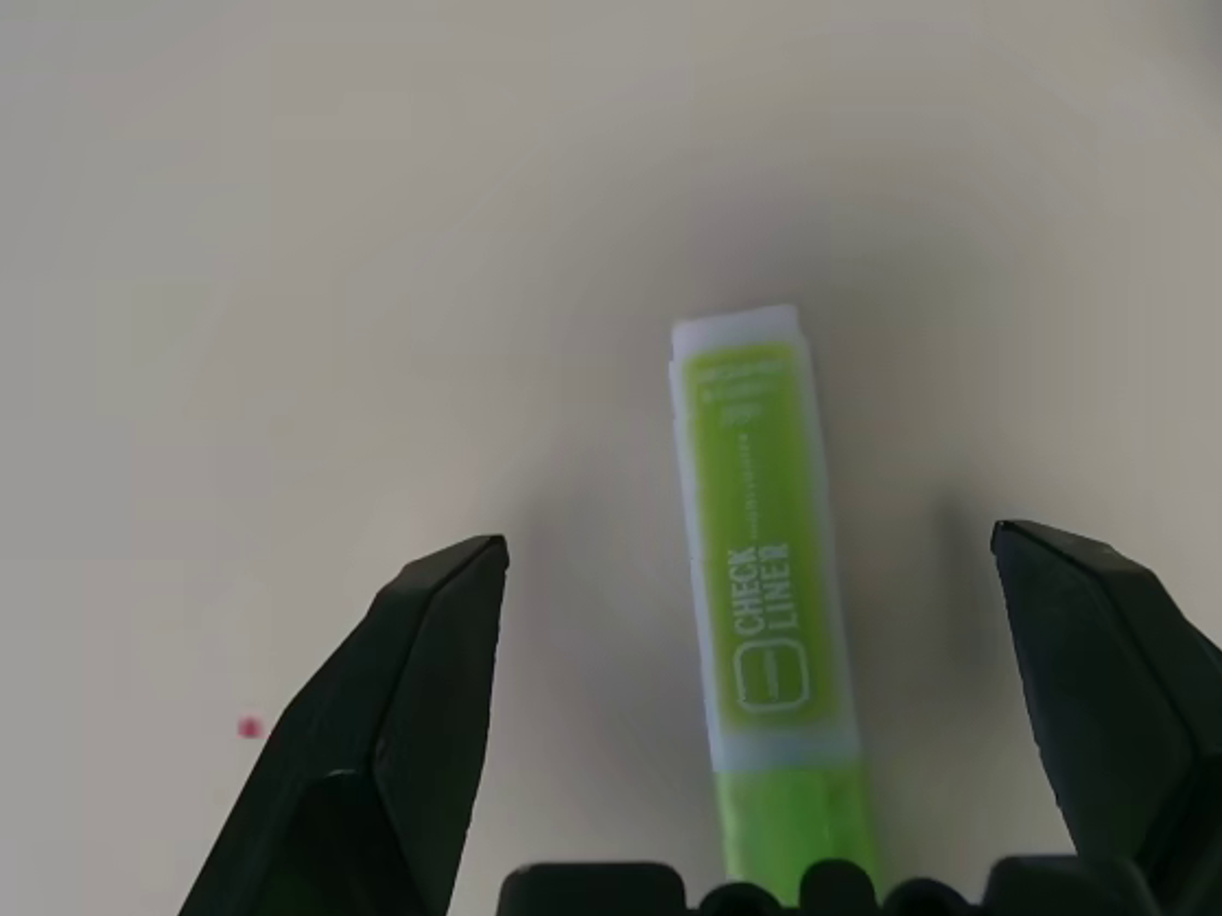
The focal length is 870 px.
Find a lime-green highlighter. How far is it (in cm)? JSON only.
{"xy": [768, 635], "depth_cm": 14.2}
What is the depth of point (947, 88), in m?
0.156
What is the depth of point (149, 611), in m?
0.184
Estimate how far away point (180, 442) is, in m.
0.185
